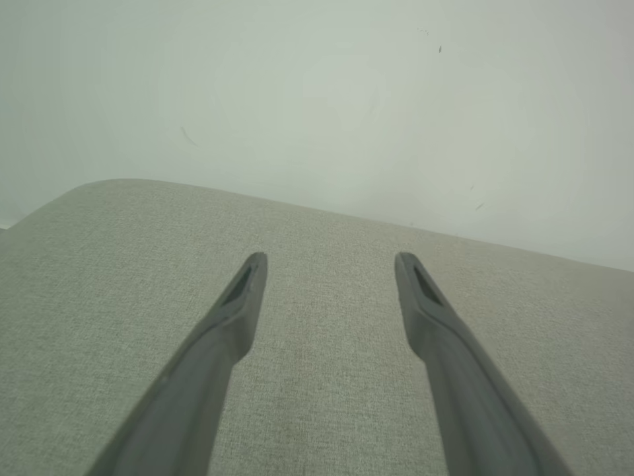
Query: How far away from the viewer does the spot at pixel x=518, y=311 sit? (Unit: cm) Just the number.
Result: 33.2
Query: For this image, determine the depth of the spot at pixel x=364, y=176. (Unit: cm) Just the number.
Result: 59.0
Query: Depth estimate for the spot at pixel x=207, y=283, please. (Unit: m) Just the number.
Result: 0.286
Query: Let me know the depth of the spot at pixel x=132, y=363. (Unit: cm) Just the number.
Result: 21.8
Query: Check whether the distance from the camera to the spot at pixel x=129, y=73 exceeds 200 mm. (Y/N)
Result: Y.
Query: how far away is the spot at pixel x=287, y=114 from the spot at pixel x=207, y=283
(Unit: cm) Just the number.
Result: 35.6
